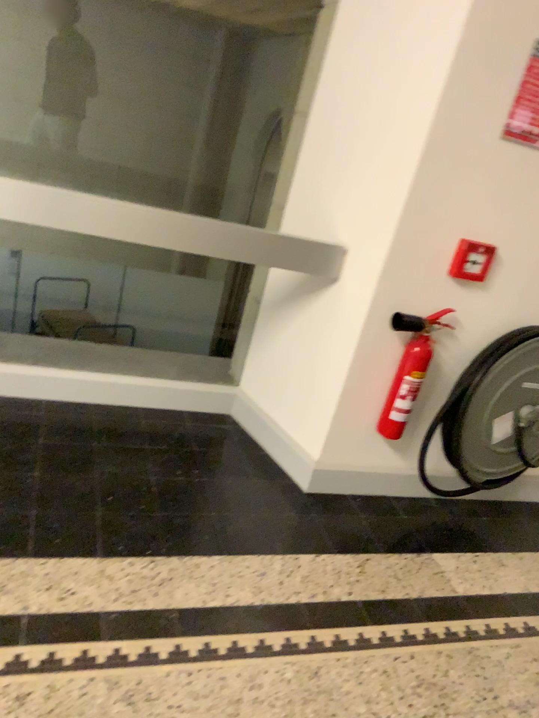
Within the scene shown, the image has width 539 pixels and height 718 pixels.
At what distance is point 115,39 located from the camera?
2068mm

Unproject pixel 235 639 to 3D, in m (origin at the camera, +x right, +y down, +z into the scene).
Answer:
(-0.10, 0.79, 1.66)

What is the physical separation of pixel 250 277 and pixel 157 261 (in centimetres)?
42

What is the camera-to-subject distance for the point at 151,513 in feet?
6.68

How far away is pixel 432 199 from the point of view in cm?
201

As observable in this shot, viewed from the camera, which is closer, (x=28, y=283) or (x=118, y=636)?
(x=118, y=636)

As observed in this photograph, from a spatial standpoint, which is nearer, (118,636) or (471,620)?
(118,636)

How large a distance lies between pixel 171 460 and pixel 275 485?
0.43m

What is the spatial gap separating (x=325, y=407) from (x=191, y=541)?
72 cm

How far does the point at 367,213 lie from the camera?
2.12 meters

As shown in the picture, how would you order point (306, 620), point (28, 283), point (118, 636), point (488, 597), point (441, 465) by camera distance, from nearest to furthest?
1. point (118, 636)
2. point (306, 620)
3. point (488, 597)
4. point (28, 283)
5. point (441, 465)

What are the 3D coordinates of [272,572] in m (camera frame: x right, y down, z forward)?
(0.01, 0.70, 1.93)

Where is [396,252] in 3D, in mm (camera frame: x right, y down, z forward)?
(432, -361, 2057)

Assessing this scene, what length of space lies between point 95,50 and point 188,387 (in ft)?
4.57

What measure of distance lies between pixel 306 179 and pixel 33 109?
3.34 feet

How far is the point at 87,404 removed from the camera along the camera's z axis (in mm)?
2549

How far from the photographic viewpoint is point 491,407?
2.28m

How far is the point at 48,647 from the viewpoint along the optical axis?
4.90 ft

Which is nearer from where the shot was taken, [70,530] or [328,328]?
[70,530]

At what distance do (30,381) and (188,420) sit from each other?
679 mm

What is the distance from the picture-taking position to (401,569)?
6.92 ft

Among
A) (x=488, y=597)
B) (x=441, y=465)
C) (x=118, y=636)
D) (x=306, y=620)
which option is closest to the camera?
(x=118, y=636)

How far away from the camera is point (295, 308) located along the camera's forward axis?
8.05ft
